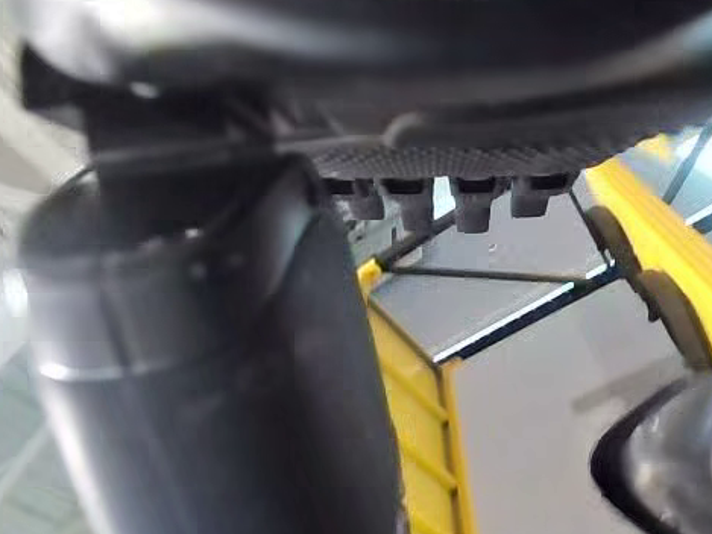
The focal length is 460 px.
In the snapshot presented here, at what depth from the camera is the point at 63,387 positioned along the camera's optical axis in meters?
0.04

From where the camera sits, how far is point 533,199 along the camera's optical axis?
0.11m

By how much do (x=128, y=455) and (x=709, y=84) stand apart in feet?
0.23

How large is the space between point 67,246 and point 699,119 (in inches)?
2.71

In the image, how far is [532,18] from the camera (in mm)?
47

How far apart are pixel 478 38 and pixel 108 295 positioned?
0.140ft

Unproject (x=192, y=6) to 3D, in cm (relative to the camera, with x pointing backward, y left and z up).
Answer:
(-4.8, 1.6, 2.6)

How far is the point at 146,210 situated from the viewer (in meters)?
0.04

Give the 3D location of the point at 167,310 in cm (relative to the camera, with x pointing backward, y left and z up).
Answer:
(-3.7, 1.4, -0.3)

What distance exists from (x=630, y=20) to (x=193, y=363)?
0.05 m

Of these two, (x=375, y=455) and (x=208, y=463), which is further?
(x=375, y=455)

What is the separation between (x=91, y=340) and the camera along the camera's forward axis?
3.7 centimetres

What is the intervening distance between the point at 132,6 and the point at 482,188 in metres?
0.08

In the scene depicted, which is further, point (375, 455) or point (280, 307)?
point (375, 455)

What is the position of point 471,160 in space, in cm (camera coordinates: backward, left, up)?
(-7.0, -1.8, 1.7)

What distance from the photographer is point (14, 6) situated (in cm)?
5.3

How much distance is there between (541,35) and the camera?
4.7 cm

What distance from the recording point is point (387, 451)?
0.07 m

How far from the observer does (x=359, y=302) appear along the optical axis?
0.215 feet
